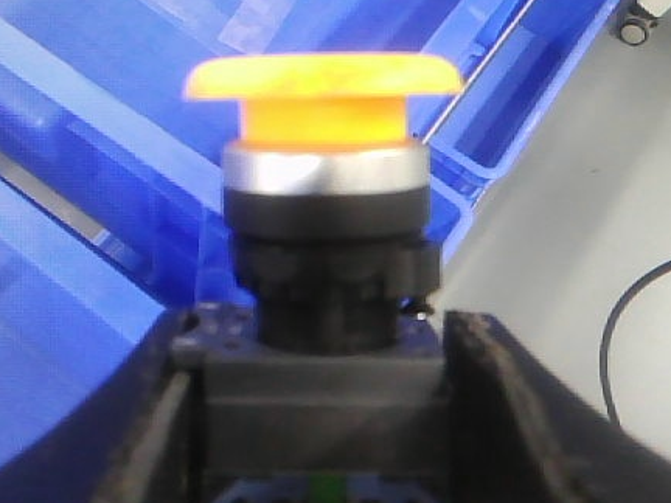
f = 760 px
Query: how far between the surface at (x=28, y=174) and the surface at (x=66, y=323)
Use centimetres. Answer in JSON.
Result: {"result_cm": 15.2}
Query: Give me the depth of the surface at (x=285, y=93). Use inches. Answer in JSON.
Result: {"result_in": 3.8}
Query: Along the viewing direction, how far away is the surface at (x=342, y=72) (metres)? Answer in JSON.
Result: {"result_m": 0.096}
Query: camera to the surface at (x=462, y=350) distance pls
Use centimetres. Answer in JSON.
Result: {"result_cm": 11.5}
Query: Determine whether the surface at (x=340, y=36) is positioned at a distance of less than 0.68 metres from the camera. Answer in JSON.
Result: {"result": true}
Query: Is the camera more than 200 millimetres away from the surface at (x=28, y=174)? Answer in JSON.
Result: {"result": true}
